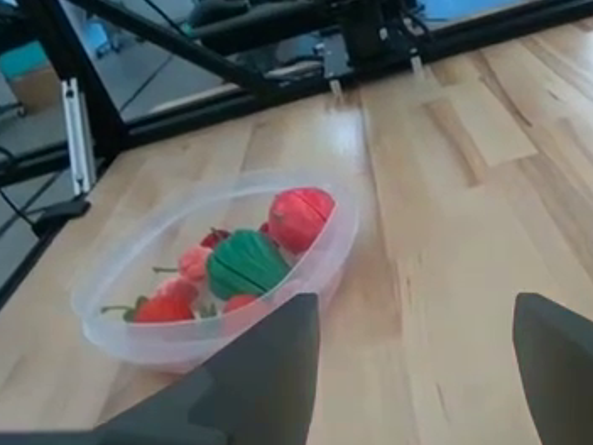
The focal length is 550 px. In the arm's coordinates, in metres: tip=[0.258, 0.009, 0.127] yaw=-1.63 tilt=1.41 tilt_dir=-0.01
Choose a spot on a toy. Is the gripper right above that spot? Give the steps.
Toy: at (299, 212)
Spot straight below the gripper: below the picture
Offset right in the picture ≈ -0.088 m
Offset up in the picture ≈ 0.224 m
Picture right, in the arm's axes = (cos(yaw), sin(yaw)) = (cos(-1.63), sin(-1.63)) = (-0.059, -0.998)
Picture up, in the arm's axes = (-sin(yaw), cos(yaw)) = (0.998, -0.059)
Move = offset right × picture right + offset up × picture up = -0.088 × (-0.059, -0.998) + 0.224 × (0.998, -0.059) = (0.229, 0.075) m
Target = tip + move = (0.258, 0.009) + (0.229, 0.075) = (0.487, 0.084) m
Length of the move = √(0.229² + 0.075²) = 0.241 m
Lined up (within 0.02 m)? 0.241 ≥ 0.02, so no
